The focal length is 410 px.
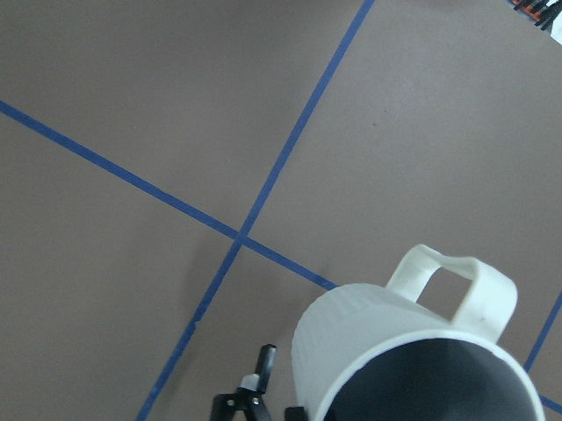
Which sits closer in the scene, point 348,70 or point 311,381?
point 311,381

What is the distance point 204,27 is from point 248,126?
0.11 meters

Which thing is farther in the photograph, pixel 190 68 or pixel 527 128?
pixel 527 128

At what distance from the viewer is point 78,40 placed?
414 mm

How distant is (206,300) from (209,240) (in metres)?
0.07

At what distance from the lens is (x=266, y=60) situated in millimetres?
447

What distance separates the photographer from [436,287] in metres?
0.49

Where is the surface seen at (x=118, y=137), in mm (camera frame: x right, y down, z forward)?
(-168, -78, 423)

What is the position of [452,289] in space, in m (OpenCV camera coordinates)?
(0.206, 0.093, 0.492)

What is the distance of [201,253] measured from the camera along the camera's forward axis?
44.0 centimetres

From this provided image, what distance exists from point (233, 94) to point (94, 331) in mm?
290

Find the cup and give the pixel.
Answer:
(413, 351)

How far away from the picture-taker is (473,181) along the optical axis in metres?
0.49

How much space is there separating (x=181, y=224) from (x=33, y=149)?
0.16 metres

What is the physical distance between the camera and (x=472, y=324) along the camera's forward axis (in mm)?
178

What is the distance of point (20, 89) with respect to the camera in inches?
15.98

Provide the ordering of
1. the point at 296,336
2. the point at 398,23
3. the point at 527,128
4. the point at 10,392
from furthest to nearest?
1. the point at 527,128
2. the point at 398,23
3. the point at 10,392
4. the point at 296,336

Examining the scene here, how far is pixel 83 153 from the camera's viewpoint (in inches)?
16.44
